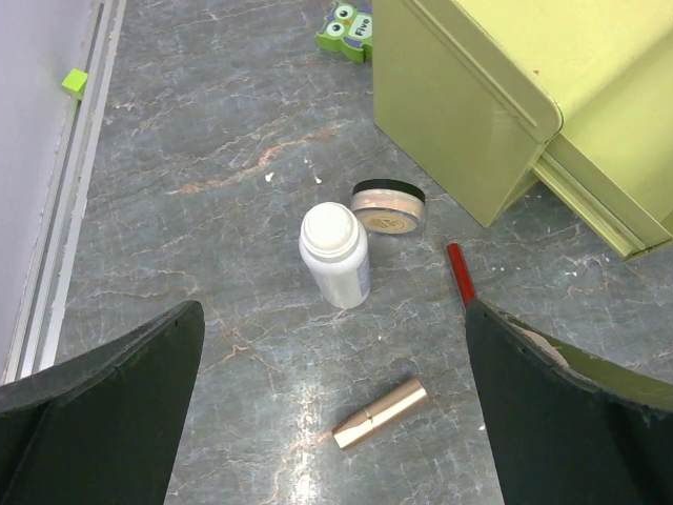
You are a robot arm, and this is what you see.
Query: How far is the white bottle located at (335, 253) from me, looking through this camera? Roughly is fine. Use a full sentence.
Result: The depth of the white bottle located at (335, 253) is 262 mm.
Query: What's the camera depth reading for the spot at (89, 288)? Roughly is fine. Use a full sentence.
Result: The spot at (89, 288) lies at roughly 421 mm from the camera.
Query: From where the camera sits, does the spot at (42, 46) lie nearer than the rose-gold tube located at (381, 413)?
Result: No
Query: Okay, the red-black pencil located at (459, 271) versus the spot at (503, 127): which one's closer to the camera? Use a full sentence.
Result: Comparing the red-black pencil located at (459, 271) and the spot at (503, 127), the smaller distance from the camera belongs to the spot at (503, 127).
